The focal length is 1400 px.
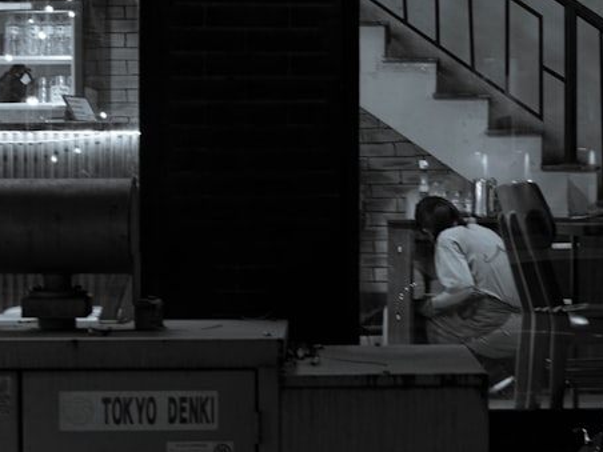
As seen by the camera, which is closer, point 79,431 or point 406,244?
point 79,431

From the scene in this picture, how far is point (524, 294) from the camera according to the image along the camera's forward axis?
505cm

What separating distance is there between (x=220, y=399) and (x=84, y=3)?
2.65m

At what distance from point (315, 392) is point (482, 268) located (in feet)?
6.51

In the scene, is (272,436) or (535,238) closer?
(272,436)

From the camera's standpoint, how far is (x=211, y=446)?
3.02 m

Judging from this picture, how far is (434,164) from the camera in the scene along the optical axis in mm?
4977

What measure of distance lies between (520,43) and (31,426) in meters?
2.69

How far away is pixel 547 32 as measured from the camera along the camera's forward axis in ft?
16.6

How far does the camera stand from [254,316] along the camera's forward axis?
457 cm

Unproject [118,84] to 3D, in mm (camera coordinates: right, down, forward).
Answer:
(-648, -502, 5037)

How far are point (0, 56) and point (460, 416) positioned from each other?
13.4 feet

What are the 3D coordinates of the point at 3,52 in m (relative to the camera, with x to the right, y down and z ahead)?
(-1.42, -0.83, 6.84)

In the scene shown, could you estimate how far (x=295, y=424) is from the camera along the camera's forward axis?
311cm

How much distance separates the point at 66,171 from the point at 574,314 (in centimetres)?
192

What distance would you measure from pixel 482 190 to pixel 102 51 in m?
1.50

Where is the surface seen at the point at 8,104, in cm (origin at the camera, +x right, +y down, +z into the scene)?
(-118, -49, 577)

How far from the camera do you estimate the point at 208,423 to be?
3021 mm

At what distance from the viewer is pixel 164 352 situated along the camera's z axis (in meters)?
3.02

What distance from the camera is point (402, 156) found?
16.1ft

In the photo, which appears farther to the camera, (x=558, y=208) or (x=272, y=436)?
(x=558, y=208)
